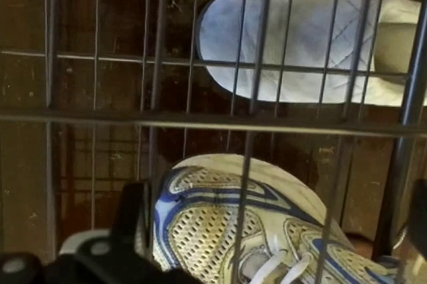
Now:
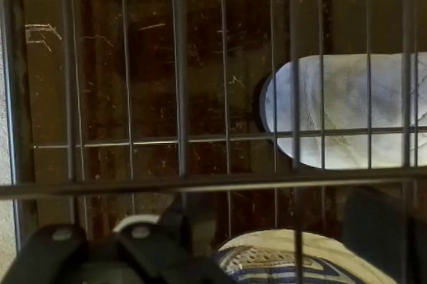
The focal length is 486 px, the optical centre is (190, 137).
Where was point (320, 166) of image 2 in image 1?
[251, 97]
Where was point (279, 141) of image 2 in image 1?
[211, 69]
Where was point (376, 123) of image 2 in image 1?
[302, 61]
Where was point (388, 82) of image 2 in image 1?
[319, 21]
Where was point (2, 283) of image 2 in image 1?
on the gripper
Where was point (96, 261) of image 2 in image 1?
on the gripper
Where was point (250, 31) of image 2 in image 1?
out of view
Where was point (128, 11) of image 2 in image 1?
out of view
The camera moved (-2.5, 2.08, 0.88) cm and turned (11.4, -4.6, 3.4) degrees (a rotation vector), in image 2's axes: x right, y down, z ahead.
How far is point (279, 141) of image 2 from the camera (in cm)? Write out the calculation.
Match in image 1: (211, 69)
Lens distortion: small
With the camera's turn undone = (211, 69) rotated by (-11.4, 4.6, -3.4) degrees = (249, 164)
Shift in x = 249 − 279 = -30 px
Pixels from centre = 249 − 190 = 59 px
Depth = (focal length × move right − pixels from centre × move ahead) ÷ shift = (486 × (-2.5) − 59 × 0.88) ÷ (-30) = (-1215 − 51.92) ÷ (-30) = -1266.92 ÷ (-30) = 42.2 cm
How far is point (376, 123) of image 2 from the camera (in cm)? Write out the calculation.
Match in image 1: (302, 61)
Lens distortion: small
With the camera's turn undone = (302, 61) rotated by (-11.4, 4.6, -3.4) degrees = (340, 150)
Shift in x = 340 − 376 = -36 px
Pixels from centre = 340 − 190 = 150 px
Depth = (focal length × move right − pixels from centre × move ahead) ÷ shift = (486 × (-2.5) − 150 × 0.88) ÷ (-36) = (-1215 − 132) ÷ (-36) = -1347 ÷ (-36) = 37.4 cm
